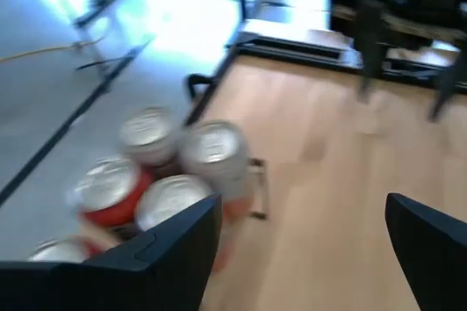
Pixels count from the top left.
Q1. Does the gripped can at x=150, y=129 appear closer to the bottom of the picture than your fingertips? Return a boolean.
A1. False

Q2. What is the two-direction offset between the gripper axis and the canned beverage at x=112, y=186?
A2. Left 14.9 cm / down 5.2 cm

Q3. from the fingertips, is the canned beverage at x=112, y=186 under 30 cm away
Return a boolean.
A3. True

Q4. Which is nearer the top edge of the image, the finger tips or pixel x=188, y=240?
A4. The finger tips

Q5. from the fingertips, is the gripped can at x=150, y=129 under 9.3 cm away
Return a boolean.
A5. False

